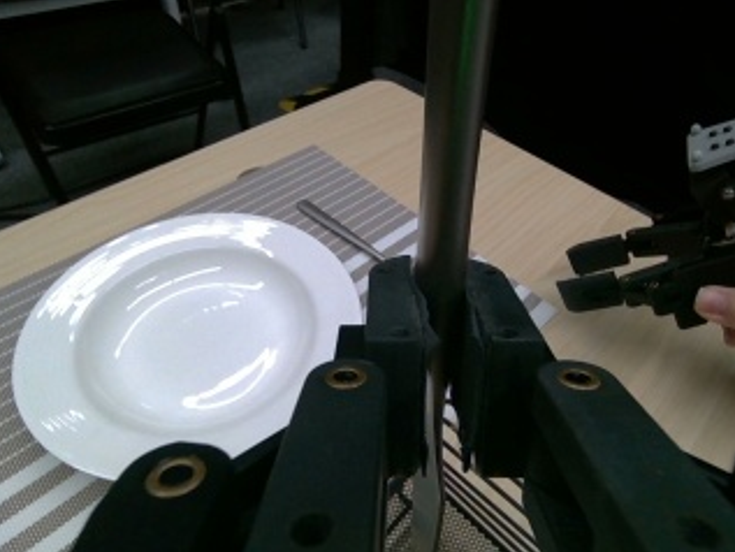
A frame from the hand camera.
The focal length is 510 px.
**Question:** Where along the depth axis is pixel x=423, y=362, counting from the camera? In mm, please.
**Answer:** 78 millimeters

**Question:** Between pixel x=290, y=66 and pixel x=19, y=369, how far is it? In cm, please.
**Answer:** 185.8 centimeters

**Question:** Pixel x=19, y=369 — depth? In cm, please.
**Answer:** 30.2 centimeters

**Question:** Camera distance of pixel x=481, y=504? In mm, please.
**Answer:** 291 millimeters

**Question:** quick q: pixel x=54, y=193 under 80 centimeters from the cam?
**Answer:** No

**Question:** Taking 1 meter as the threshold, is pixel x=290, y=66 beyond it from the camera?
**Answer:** Yes

